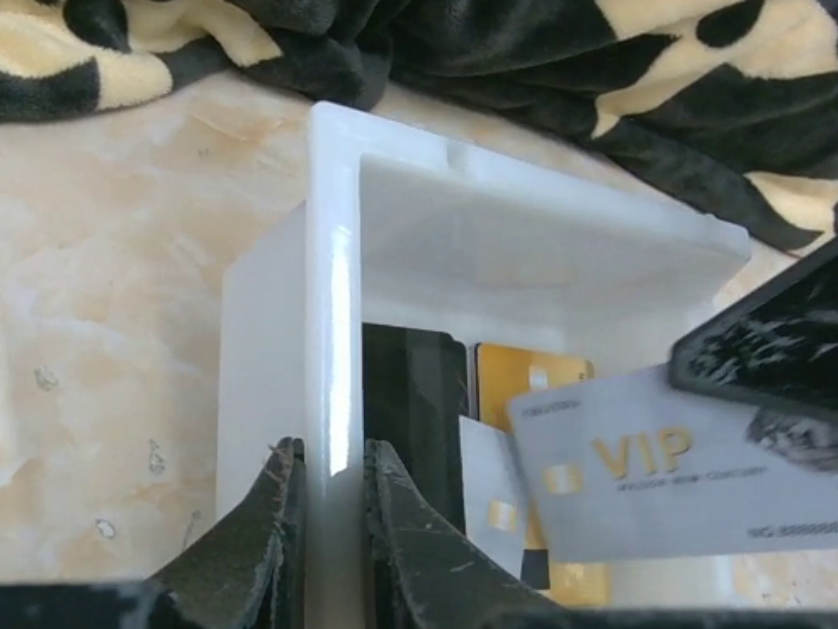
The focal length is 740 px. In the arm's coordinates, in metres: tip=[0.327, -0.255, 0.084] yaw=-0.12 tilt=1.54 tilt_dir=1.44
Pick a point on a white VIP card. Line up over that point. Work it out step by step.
White VIP card: at (667, 473)
Spot straight below the gripper: (336, 457)
Gap right in the picture: about 0.097 m
Gap up in the picture: about 0.021 m (measured in the arm's xy plane; from this camera angle, the point appears below the landing spot)
Picture right, in the arm's axes = (cos(yaw), sin(yaw)) = (cos(-0.12), sin(-0.12)) = (0.993, -0.120)
Picture up, in the arm's axes = (-sin(yaw), cos(yaw)) = (0.120, 0.993)
Move = gap right * picture right + gap up * picture up = 0.097 * (0.993, -0.120) + 0.021 * (0.120, 0.993) = (0.099, 0.009) m
New position = tip + move = (0.327, -0.255) + (0.099, 0.009) = (0.426, -0.246) m
Length of the move = sqrt(0.099^2 + 0.009^2) = 0.099 m
Lined up before the move (within 0.02 m)? 0.099 >= 0.02, so no
